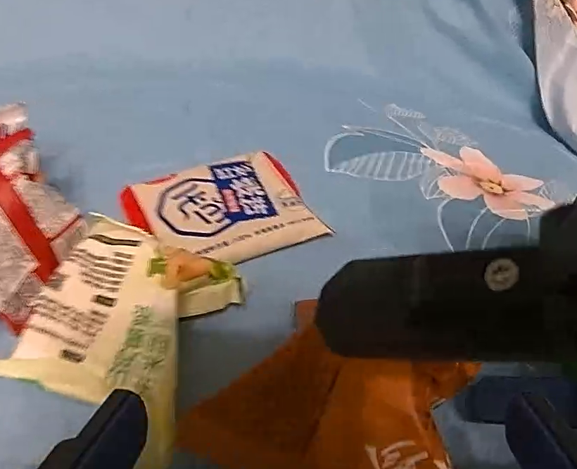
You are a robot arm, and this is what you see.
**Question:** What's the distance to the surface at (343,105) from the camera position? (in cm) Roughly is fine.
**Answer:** 36 centimetres

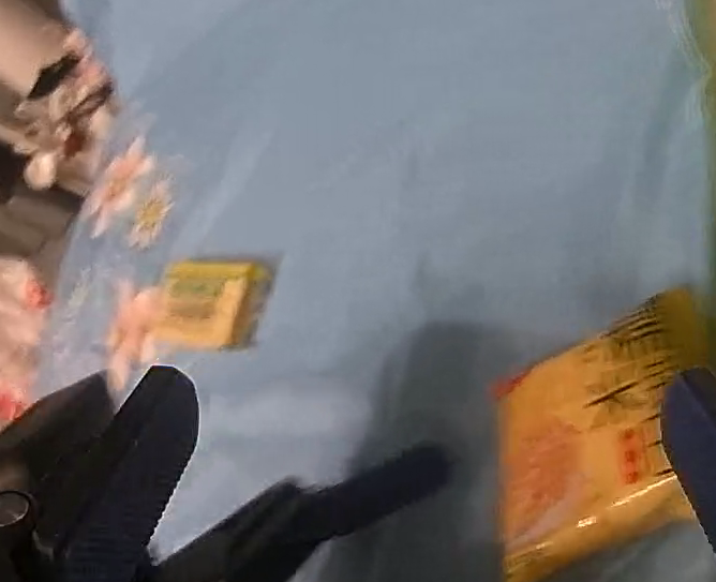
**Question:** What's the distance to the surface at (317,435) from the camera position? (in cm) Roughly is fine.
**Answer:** 32 centimetres

